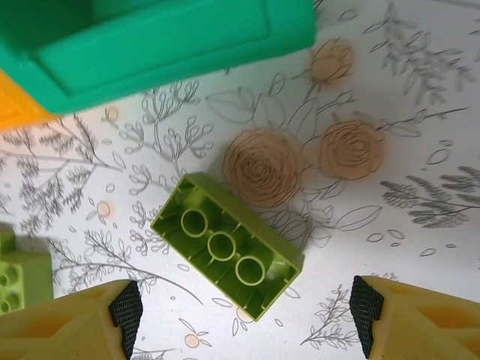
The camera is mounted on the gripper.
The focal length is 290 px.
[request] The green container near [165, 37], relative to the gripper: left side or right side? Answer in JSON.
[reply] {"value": "left"}
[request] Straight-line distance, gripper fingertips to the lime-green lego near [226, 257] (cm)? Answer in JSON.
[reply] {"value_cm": 3.5}
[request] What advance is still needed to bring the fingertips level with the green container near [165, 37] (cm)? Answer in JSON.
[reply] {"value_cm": 4.8}
